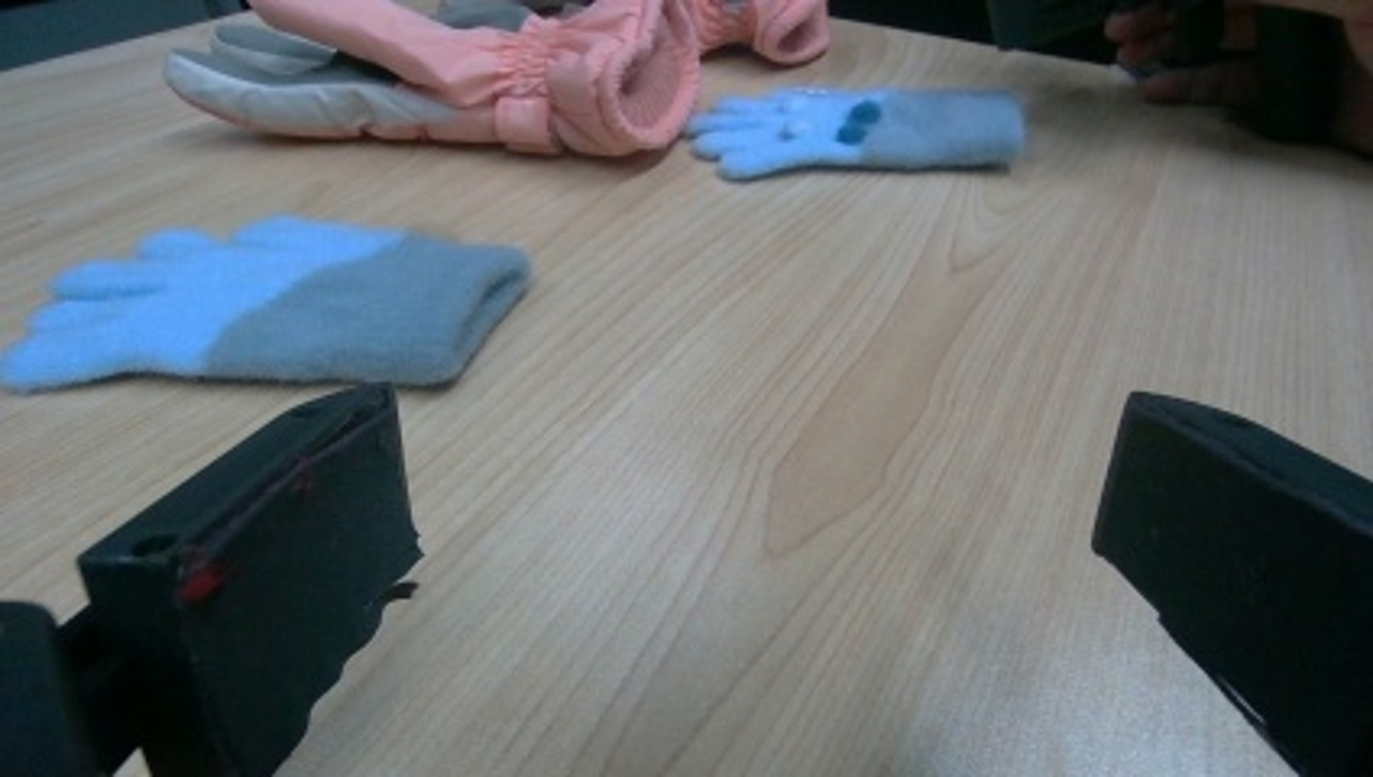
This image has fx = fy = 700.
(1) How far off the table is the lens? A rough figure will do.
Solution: 123 mm
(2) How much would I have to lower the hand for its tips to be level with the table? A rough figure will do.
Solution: 43 mm
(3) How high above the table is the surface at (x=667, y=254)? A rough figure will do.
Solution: 0 mm
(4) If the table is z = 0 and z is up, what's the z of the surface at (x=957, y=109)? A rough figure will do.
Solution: 17 mm
